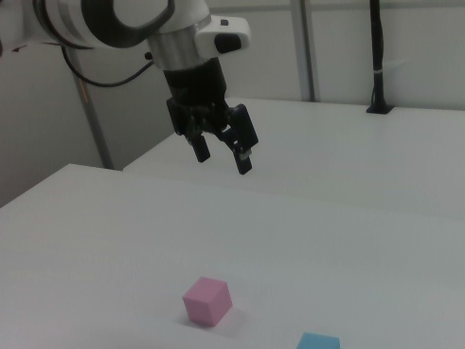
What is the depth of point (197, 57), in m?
0.723
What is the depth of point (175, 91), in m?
0.759
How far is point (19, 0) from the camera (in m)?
0.654
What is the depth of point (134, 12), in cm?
62.5
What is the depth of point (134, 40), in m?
0.648
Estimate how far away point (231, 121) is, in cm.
76.4
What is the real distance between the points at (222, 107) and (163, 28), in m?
0.130
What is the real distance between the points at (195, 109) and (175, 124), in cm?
6.9
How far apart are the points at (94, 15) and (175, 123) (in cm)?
26.0
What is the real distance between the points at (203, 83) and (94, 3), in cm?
17.8
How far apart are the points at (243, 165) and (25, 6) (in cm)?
32.9
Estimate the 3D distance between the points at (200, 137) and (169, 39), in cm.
19.1
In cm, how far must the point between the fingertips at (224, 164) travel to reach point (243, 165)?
5.5
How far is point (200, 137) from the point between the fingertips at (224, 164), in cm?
5.7
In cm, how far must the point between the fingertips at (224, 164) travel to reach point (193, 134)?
6.3
